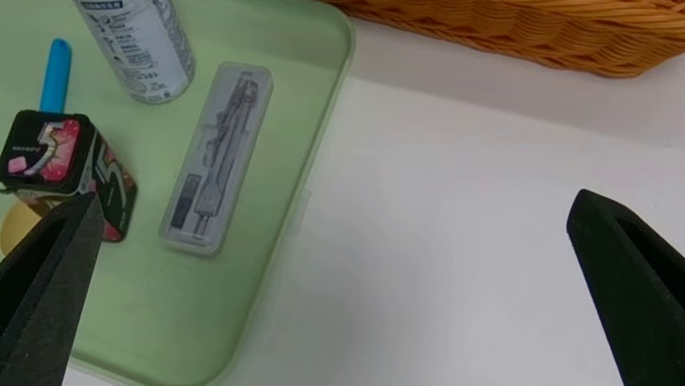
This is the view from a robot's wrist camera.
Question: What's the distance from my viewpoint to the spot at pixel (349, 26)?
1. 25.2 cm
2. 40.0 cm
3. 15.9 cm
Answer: 2

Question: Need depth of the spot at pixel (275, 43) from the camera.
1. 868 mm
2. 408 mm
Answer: 2

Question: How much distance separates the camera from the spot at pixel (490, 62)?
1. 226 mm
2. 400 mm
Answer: 2

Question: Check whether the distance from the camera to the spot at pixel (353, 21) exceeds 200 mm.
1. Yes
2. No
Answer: 1

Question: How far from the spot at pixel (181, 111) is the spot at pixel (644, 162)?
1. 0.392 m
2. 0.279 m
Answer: 2

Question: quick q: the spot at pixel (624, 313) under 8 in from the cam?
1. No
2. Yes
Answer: 2

